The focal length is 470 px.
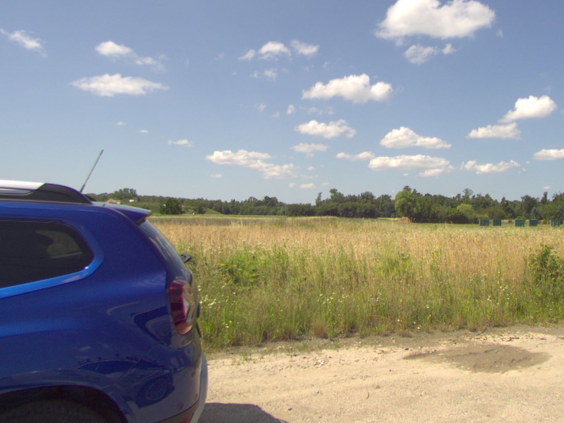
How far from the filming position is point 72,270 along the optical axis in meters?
2.35

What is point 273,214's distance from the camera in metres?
33.5

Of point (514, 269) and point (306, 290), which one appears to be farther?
point (514, 269)

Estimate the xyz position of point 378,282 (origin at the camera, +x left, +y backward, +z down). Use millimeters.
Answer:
(-1500, -7171, 1045)

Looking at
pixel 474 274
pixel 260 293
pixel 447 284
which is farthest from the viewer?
pixel 474 274

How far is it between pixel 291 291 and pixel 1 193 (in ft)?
16.9

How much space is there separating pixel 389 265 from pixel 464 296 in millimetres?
1579

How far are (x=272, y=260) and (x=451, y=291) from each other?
10.4ft

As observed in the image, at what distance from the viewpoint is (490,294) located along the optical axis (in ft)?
22.7

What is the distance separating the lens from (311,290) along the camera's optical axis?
24.0 feet

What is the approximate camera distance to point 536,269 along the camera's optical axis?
782 centimetres

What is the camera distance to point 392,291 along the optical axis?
702 centimetres

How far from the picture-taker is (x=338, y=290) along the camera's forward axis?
6743 mm

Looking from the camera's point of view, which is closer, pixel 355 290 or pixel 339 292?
pixel 339 292

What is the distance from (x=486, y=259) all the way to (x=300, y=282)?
3.53 meters

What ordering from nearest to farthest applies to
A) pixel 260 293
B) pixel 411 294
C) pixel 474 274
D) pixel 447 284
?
1. pixel 260 293
2. pixel 411 294
3. pixel 447 284
4. pixel 474 274

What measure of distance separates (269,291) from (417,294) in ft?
7.45

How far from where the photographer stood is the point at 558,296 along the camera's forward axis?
771cm

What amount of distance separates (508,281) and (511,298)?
0.74 metres

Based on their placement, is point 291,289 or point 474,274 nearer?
point 291,289

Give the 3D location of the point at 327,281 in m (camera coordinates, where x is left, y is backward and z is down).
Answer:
(-0.78, -7.89, 1.12)

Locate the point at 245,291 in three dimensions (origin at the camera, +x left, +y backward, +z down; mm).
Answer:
(529, -7343, 1168)

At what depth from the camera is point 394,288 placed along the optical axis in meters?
7.19
